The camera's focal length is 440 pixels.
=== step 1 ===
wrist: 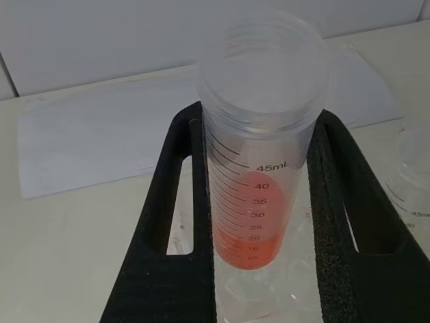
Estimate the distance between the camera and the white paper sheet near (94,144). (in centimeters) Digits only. 34.1
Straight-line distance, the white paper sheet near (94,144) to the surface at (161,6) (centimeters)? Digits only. 12.5
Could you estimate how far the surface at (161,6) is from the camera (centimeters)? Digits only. 35.6
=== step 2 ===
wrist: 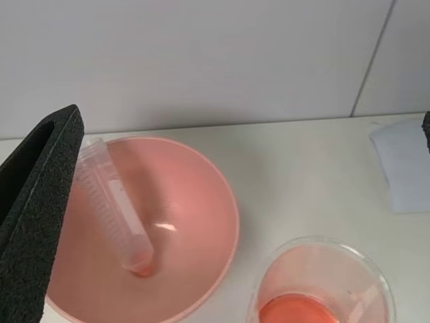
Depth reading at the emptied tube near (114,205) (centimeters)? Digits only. 34.7
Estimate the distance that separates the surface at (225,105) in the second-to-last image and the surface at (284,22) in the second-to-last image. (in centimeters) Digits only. 2.7
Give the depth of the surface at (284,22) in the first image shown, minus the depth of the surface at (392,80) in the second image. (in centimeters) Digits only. -31.2
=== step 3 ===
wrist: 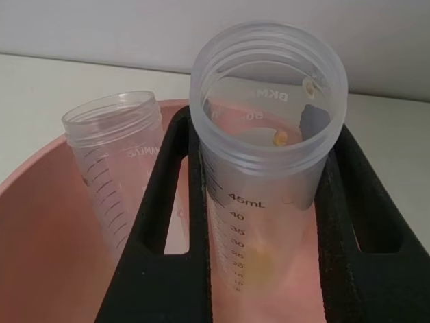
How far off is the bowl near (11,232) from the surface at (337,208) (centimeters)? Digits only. 11.5
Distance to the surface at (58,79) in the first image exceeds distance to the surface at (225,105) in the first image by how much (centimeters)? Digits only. 27.7
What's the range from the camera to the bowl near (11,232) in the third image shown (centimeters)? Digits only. 15.3
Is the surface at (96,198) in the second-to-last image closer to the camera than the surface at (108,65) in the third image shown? nope
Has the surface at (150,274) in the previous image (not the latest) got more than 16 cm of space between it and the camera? yep
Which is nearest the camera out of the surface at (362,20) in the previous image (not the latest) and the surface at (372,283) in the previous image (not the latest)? surface at (372,283) in the previous image (not the latest)
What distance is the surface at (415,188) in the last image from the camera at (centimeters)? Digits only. 22.9
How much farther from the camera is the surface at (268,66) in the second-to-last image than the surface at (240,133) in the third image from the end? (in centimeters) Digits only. 28.3
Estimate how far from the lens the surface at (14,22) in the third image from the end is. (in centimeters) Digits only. 33.1
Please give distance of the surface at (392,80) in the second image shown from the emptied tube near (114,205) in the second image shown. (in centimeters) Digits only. 28.4
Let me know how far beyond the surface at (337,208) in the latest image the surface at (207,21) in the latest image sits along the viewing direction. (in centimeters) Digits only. 12.4
